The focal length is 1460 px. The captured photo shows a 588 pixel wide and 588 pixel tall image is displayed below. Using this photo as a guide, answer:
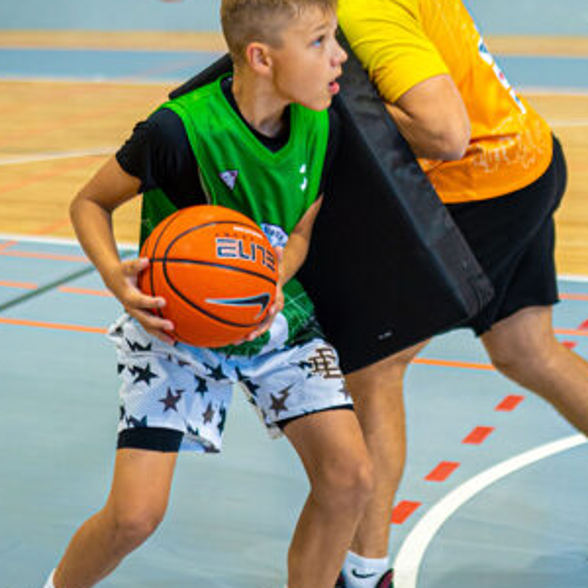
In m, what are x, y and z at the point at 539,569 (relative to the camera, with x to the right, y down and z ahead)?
(0.55, 0.61, 3.31)

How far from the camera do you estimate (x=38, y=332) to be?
5.21 metres

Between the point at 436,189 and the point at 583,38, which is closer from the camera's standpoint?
the point at 436,189

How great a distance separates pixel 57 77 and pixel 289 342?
392 inches

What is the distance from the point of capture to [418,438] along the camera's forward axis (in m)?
4.11

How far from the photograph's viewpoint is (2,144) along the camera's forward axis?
9051 millimetres

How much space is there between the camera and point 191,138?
100 inches

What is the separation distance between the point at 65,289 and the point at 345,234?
122 inches

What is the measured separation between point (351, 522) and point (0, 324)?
2902mm

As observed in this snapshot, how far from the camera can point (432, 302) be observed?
9.34ft

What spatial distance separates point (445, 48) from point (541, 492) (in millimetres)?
1341

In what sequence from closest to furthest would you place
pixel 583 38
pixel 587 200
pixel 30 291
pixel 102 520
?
pixel 102 520 < pixel 30 291 < pixel 587 200 < pixel 583 38

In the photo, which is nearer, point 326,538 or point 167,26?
point 326,538

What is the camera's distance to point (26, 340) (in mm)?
5114

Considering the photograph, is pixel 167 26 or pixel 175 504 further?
pixel 167 26

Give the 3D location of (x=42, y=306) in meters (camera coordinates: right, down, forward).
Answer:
(-0.95, 0.05, 5.52)

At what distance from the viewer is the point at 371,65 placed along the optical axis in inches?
107

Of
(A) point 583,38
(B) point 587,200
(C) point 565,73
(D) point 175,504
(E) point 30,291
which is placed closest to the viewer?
(D) point 175,504

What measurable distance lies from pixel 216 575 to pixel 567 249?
3.28 m

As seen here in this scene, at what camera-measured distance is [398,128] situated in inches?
107

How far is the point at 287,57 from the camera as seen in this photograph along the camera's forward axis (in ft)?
8.06

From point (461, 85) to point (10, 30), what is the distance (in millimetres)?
13577

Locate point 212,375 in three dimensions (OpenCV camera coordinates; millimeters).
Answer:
(-146, 146, 2631)
